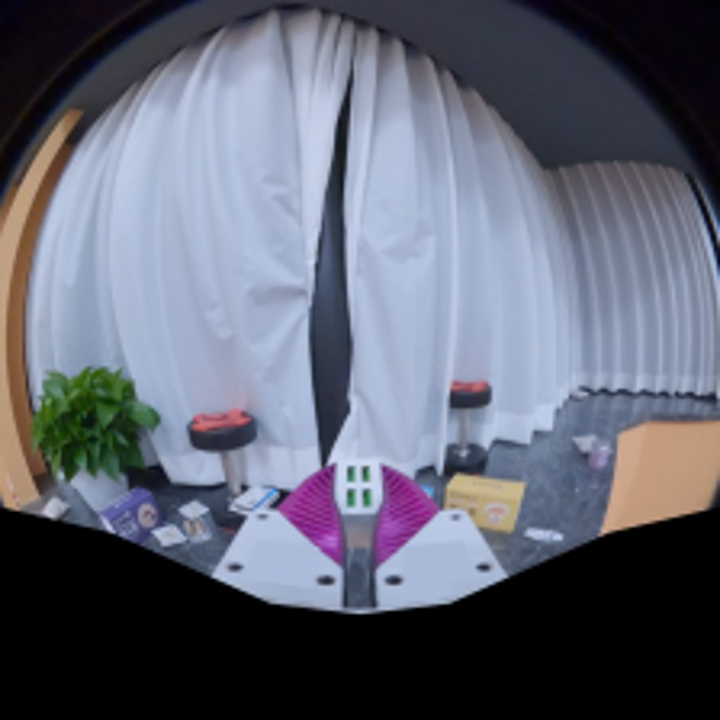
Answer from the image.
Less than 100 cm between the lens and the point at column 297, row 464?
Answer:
Yes.
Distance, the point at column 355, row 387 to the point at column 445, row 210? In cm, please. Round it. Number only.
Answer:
51
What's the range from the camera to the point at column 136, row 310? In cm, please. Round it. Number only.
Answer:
49
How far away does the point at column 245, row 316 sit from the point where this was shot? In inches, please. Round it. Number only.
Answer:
20
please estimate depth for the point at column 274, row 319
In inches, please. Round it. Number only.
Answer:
22
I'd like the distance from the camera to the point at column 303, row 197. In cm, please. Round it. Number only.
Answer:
54
